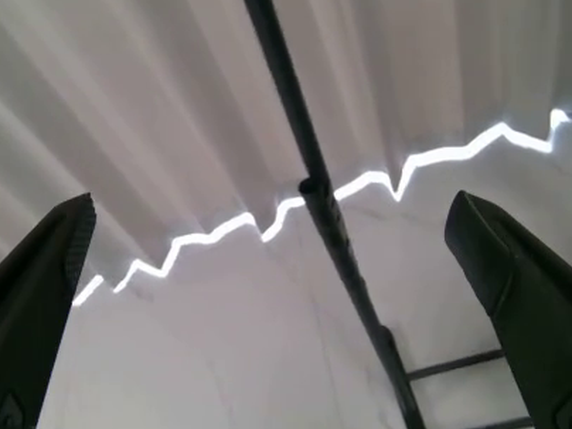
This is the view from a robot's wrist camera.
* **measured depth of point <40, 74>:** 101 centimetres.
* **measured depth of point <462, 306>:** 115 centimetres.
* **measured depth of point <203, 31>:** 104 centimetres.
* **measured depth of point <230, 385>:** 117 centimetres.
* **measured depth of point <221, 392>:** 117 centimetres.
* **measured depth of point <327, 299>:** 126 centimetres.
